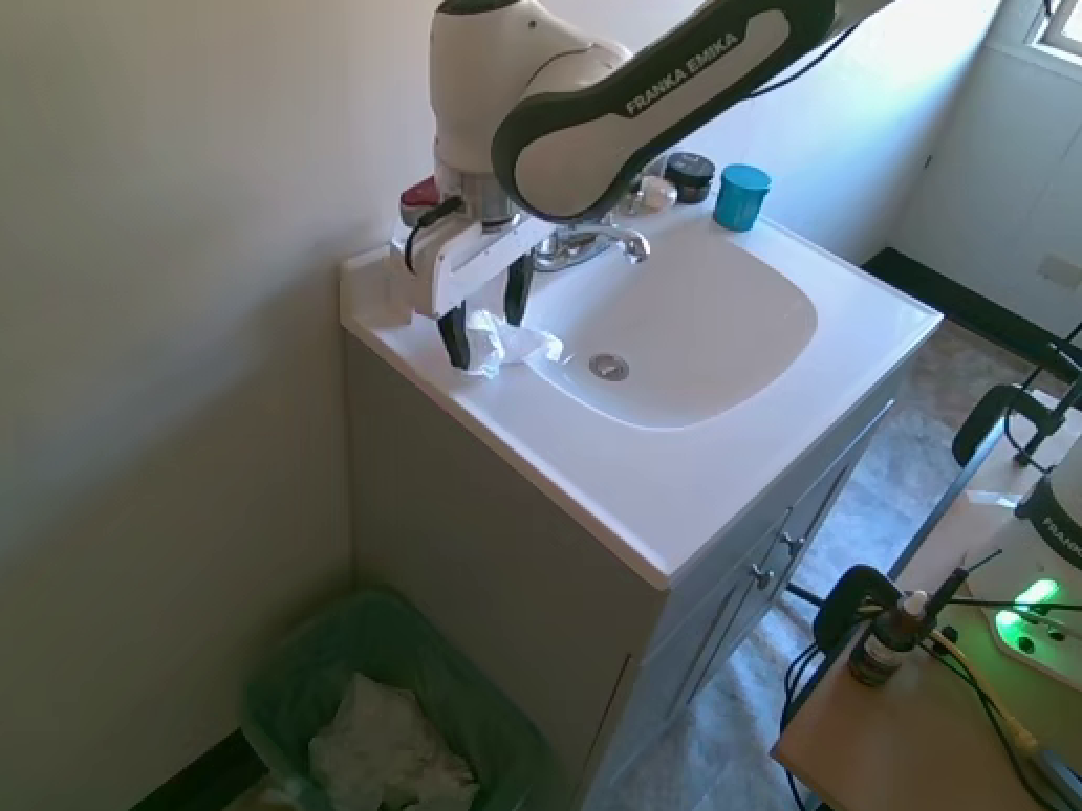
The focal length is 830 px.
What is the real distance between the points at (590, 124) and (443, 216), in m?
0.192
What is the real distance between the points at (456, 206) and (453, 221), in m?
0.014
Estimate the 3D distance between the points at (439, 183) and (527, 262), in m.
0.155
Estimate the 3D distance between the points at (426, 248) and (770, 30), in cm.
32.3
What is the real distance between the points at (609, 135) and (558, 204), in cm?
6.1
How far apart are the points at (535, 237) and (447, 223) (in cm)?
13.0
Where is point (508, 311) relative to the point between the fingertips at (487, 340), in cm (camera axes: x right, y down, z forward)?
2.1, -3.2, 1.6
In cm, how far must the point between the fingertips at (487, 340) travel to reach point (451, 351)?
5.3
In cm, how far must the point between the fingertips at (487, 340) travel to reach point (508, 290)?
5.7
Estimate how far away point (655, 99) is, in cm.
54.7
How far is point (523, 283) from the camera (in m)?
0.861
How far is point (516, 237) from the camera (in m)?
0.797
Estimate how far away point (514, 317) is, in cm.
88.9
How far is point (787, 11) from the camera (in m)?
0.509
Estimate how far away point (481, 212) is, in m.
0.717
